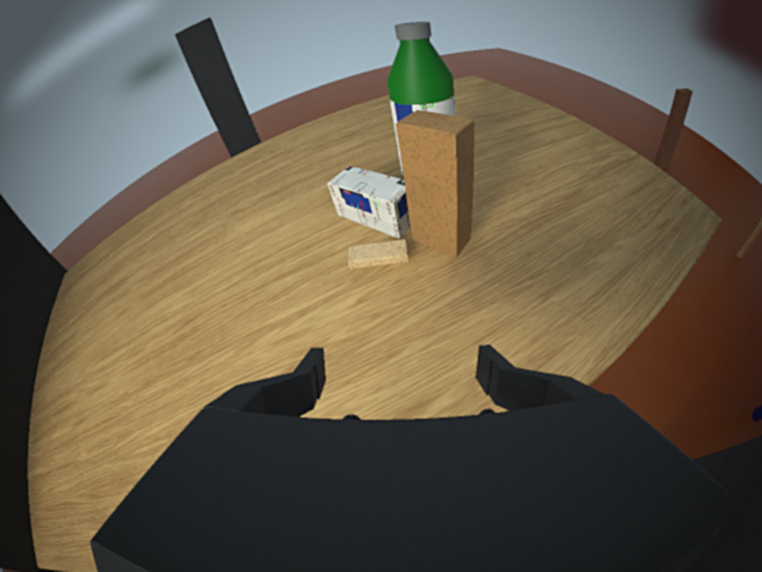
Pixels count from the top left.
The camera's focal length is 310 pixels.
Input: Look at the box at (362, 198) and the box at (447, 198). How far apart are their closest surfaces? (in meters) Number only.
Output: 0.011
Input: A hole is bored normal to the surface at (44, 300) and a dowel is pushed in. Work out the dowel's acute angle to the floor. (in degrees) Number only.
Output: 0
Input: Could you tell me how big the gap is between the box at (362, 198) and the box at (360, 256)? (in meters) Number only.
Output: 0.009
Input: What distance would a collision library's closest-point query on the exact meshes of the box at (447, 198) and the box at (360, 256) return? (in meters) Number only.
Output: 0.008
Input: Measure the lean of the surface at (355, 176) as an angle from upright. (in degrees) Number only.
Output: 90
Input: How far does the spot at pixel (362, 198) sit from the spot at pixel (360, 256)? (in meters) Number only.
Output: 0.053
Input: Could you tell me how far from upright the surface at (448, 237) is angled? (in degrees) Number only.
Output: 0
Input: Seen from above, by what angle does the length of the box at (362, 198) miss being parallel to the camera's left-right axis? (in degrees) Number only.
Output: 37
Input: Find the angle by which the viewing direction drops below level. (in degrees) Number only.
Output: 52
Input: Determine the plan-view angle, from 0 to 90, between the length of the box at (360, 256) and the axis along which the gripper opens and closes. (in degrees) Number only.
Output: 1
